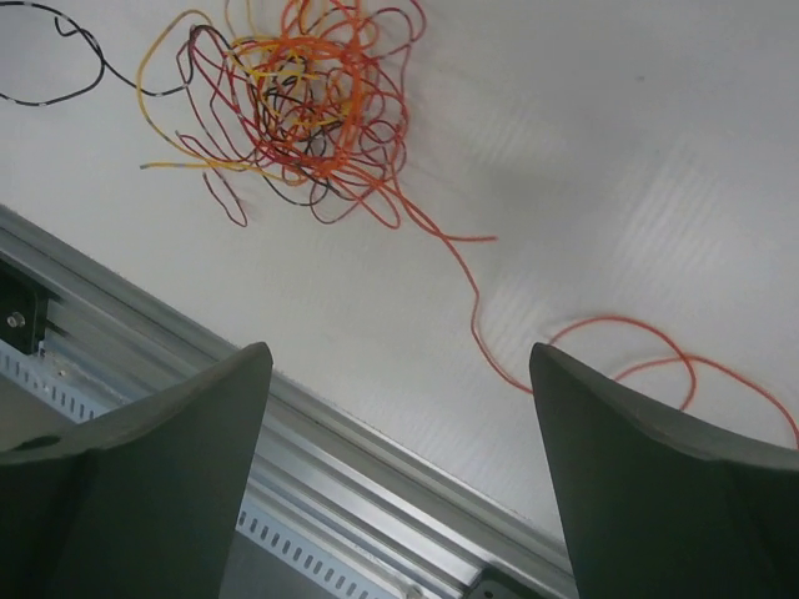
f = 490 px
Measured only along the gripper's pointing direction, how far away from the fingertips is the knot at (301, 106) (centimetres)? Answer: Roughly 18.3 centimetres
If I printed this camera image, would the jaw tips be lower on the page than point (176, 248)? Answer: Yes
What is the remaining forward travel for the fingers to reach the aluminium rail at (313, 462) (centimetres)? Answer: Roughly 5.8 centimetres
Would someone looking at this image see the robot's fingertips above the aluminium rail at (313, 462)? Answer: Yes
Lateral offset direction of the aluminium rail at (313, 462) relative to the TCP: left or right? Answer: Left
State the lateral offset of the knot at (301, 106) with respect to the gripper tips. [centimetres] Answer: Left by 5.9 centimetres
